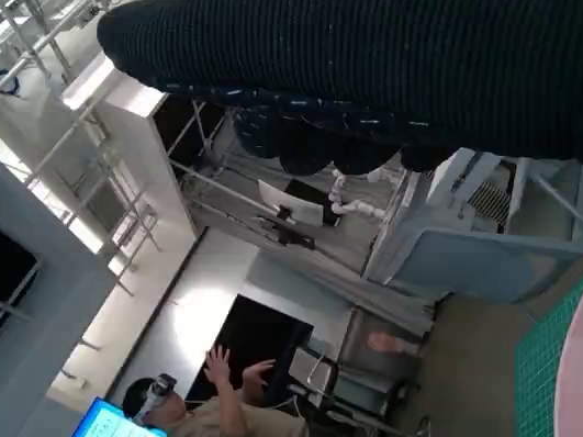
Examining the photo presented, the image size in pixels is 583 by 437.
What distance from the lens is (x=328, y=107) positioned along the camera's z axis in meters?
0.082

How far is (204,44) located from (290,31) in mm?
18

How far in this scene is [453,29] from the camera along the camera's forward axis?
68 millimetres

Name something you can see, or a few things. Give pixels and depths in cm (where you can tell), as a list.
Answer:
- person (220,421)
- glove (418,53): 7.1 cm

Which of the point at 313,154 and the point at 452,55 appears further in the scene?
the point at 313,154

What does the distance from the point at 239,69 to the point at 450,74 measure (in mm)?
39

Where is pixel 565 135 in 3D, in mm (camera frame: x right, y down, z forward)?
(44, -13, 68)

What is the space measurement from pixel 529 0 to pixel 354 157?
0.250 feet

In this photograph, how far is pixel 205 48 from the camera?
85 mm

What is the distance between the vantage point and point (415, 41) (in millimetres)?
71

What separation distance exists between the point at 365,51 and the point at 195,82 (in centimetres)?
3.6

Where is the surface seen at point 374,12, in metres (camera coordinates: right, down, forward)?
(0.014, -0.034, 0.072)

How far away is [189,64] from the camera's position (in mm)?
88

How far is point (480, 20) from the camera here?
0.217 feet

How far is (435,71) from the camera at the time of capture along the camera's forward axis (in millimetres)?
71

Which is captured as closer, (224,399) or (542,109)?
(542,109)

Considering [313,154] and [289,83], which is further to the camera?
[313,154]

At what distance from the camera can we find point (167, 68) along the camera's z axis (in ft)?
0.297
